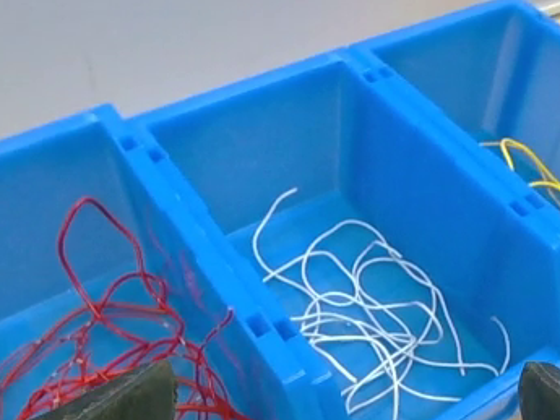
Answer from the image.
How far away along the pointing direction is the blue bin seen at <310, 125> from the gripper fingertips? Tell me briefly.

About 10.8 in along the axis.

On which side, left or right, of the fingers is the blue bin seen at <310, 125>? Tell me briefly.

Left, that's it.

